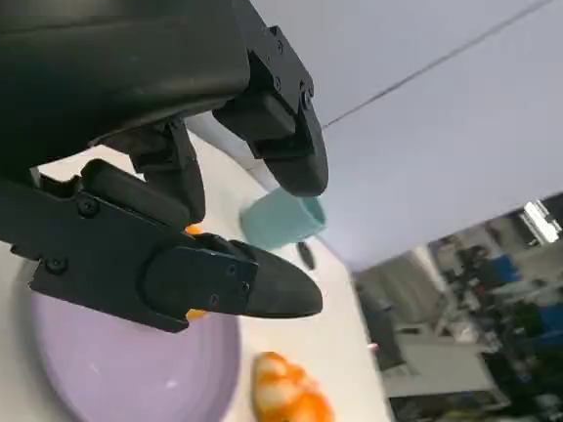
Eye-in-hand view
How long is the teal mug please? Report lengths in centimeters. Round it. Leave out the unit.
12
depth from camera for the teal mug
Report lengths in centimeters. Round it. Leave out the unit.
55
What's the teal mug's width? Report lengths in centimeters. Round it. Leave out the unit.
8
